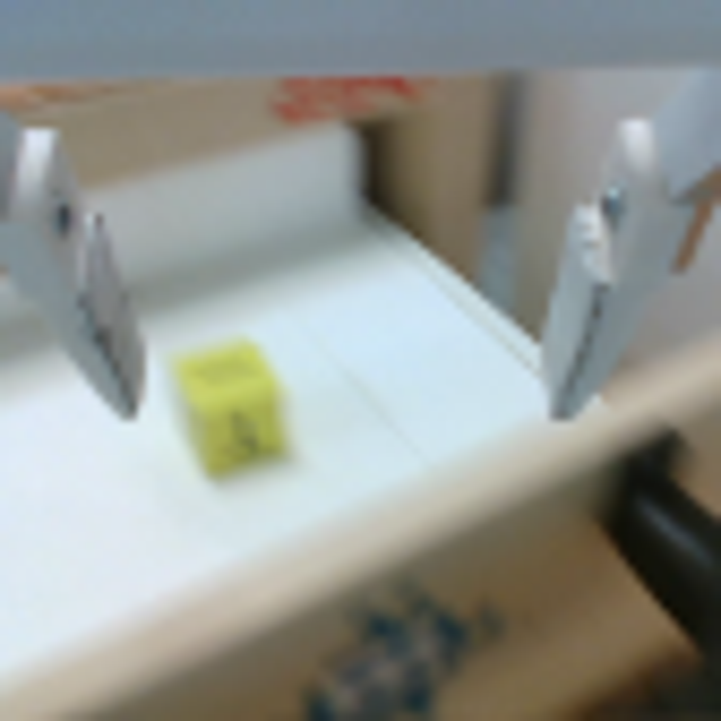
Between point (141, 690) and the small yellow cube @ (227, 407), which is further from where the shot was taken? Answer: the small yellow cube @ (227, 407)
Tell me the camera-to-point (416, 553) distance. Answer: approximately 22.9 cm
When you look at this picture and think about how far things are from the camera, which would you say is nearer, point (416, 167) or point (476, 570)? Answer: point (476, 570)
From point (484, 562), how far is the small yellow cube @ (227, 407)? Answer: approximately 12.1 cm
